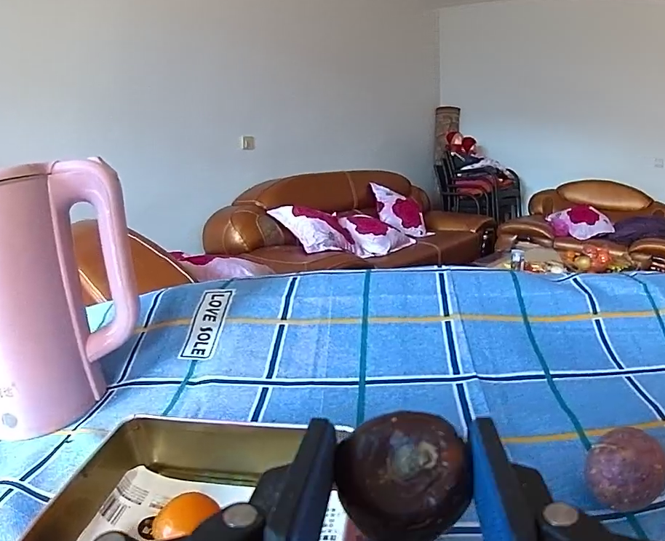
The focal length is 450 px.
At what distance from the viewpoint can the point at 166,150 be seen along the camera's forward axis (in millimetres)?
2368

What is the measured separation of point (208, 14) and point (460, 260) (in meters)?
2.36

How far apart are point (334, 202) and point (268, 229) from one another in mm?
666

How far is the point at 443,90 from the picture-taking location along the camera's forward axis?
4428 mm

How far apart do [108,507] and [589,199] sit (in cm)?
392.9

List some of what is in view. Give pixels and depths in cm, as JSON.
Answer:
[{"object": "pink kettle", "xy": [36, 294], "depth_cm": 30.0}, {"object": "pink tin box", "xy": [180, 453], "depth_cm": 25.1}, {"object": "dark brown round fruit", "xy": [404, 479], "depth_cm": 9.9}, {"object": "reddish purple fruit", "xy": [625, 468], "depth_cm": 17.3}]

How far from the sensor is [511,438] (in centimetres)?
26.3

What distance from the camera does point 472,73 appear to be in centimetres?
417.9

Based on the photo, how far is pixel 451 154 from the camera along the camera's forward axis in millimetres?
3963

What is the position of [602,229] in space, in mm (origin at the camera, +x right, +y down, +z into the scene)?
(2012, -356, 2904)

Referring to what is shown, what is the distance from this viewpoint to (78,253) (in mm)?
1083

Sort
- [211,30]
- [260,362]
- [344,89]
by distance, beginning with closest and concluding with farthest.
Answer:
[260,362]
[211,30]
[344,89]

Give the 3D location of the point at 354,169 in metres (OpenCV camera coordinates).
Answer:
(0.166, -0.824, 3.564)

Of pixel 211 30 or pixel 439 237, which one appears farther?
pixel 439 237

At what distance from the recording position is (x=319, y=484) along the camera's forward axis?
9.2 cm

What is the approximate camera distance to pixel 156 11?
212.8cm

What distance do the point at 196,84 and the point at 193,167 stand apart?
0.51 meters

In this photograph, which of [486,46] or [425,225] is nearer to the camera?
[425,225]
